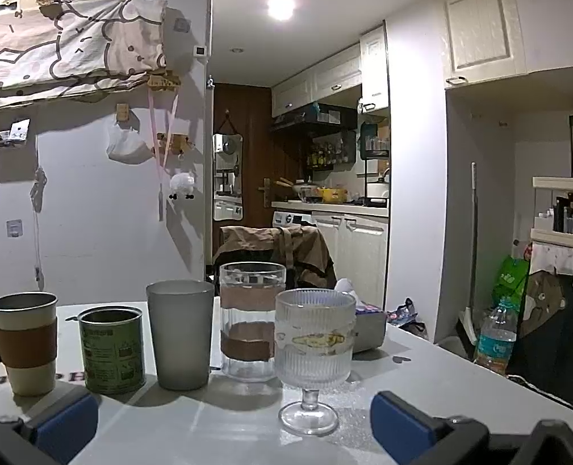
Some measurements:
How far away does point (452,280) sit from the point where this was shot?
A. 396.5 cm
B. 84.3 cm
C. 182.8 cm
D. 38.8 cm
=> C
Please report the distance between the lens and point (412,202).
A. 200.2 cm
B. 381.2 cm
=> A
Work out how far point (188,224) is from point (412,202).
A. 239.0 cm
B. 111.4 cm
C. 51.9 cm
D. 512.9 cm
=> B
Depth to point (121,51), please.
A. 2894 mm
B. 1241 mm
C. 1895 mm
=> B
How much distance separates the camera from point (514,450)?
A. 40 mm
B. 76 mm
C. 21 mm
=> B
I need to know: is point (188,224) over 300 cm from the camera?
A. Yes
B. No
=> B
